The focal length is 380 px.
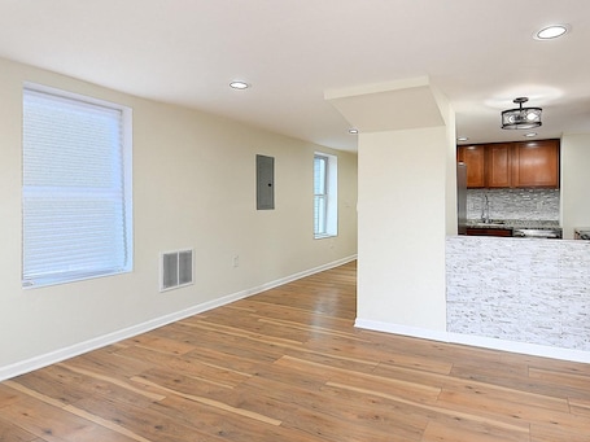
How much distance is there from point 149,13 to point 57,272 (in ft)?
7.68

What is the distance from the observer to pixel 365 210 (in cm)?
387

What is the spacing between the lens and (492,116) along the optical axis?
4039 millimetres

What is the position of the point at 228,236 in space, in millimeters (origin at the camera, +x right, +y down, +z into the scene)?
(-790, 183, 4895)

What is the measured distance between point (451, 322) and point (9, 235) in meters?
3.60

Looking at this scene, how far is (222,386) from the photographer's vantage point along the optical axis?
276cm

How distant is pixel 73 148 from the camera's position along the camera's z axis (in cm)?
348

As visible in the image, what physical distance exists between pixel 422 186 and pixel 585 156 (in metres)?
3.40

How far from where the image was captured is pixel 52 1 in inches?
79.6

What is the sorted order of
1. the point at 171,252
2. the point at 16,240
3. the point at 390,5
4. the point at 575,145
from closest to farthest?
the point at 390,5 → the point at 16,240 → the point at 171,252 → the point at 575,145

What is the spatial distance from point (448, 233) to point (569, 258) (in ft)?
3.41

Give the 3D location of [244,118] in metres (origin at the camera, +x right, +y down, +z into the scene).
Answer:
(-0.58, -1.25, 4.66)

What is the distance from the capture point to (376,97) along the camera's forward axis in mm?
3148

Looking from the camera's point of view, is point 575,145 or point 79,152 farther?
point 575,145

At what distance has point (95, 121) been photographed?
363 centimetres

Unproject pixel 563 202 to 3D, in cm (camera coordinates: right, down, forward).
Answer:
(402, -27, 523)

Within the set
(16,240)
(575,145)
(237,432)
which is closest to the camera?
(237,432)

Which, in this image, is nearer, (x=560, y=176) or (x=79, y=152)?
(x=79, y=152)

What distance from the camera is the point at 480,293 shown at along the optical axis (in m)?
3.29

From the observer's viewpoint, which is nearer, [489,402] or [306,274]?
[489,402]

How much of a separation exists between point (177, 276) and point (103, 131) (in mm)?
1609

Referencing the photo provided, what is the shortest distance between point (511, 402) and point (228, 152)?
388 cm

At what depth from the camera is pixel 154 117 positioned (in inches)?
157
